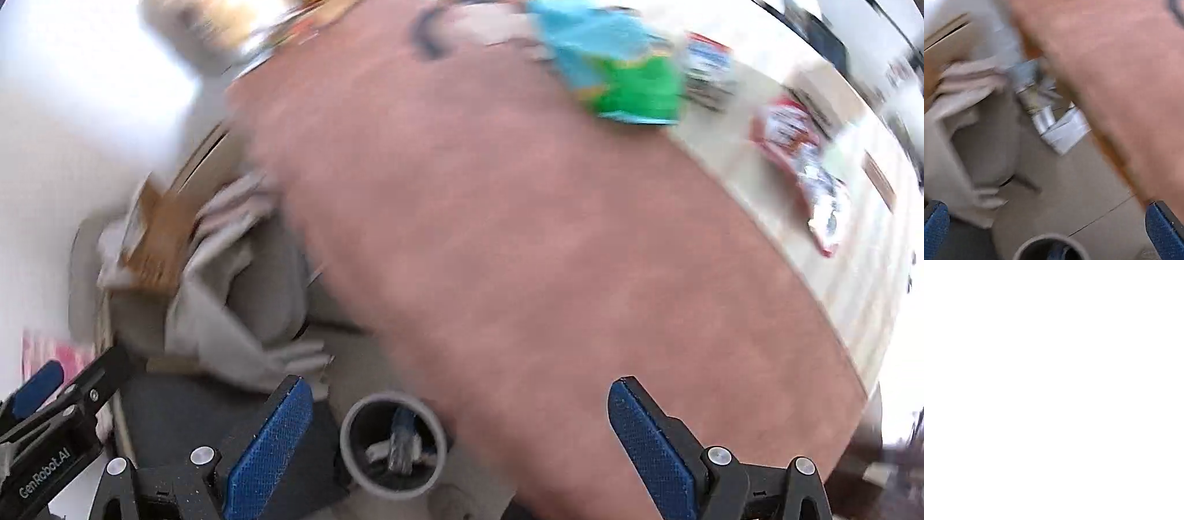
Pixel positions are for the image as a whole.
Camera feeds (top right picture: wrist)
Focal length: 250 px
1. How distant is the grey chair at pixel (987,140) from the point at (1108,81)? Report lengths in metres. Format: JSON
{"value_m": 0.422}
2. Checking: how far is the grey chair at pixel (987,140) from my camera right now? Report lengths in metres. Format: JSON
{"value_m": 0.654}
3. How much more depth does the point at (1078,185) have than the point at (1108,81)? Report lengths in metres. Format: JSON
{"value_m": 0.660}
